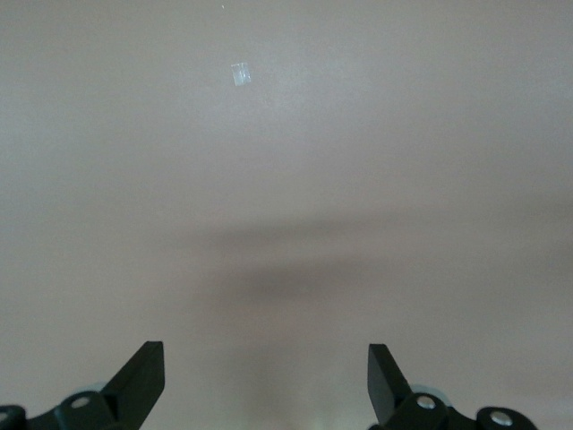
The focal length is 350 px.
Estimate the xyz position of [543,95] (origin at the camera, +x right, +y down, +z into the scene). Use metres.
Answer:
(0.380, -0.184, 0.514)

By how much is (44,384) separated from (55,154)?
0.42 m

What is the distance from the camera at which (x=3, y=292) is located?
59.0 centimetres

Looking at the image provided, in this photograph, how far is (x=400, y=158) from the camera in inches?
21.10

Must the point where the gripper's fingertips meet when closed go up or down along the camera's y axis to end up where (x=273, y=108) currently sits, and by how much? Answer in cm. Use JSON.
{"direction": "up", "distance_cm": 22.8}

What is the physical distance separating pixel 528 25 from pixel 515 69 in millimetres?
59

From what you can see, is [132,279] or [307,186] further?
[132,279]

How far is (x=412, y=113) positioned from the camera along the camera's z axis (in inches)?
20.52

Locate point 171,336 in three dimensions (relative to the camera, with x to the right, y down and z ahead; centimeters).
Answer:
(-20.7, 20.6, 60.6)

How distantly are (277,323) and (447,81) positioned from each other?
0.47m

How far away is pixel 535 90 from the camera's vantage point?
1.681 ft

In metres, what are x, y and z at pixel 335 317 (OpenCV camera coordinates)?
(0.079, 0.169, 0.595)

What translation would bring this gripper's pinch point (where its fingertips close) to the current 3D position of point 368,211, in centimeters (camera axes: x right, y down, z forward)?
(13.7, -7.3, 39.1)

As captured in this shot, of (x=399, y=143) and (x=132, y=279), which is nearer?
(x=399, y=143)

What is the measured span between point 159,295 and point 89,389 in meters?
0.24

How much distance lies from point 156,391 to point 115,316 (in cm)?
52.5

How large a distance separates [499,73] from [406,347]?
1.516ft

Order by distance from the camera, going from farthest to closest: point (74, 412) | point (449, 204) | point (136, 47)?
point (449, 204) → point (136, 47) → point (74, 412)

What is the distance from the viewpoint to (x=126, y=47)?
1.653 ft

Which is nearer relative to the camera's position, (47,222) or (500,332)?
(47,222)

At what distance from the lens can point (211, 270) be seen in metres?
0.58

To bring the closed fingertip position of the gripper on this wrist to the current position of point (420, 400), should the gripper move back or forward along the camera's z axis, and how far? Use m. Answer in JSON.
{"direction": "back", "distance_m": 0.060}

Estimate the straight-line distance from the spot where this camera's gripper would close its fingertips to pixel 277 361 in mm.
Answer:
490

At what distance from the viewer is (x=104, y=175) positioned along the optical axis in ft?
1.79

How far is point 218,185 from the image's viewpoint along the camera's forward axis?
54.7 centimetres

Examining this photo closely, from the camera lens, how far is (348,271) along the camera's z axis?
1.893 feet

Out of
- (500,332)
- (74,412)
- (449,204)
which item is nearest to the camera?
(74,412)
